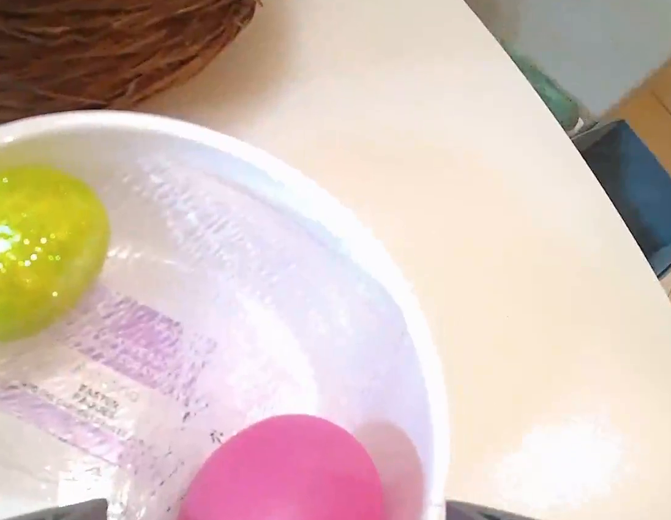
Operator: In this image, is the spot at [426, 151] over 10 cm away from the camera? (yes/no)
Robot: yes
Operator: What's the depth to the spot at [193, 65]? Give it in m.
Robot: It's 0.218 m away.
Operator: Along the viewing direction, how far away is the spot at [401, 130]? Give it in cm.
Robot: It's roughly 27.9 cm from the lens.
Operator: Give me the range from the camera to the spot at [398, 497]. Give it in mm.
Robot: I'd say 133 mm.
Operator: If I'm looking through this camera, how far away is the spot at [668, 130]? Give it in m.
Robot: Looks like 2.376 m.
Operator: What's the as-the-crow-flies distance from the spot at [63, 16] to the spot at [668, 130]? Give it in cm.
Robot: Somewhere around 265.5 cm.
